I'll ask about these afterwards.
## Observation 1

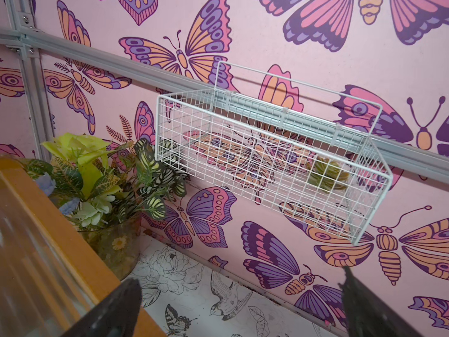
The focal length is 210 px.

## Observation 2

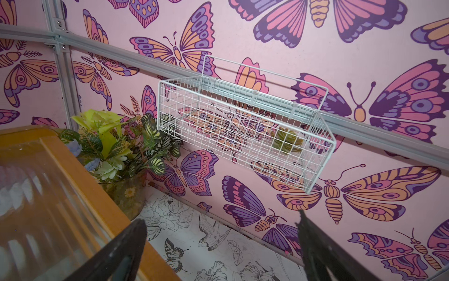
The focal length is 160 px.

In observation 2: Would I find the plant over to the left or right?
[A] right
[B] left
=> [B]
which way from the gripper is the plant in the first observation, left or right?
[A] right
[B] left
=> [B]
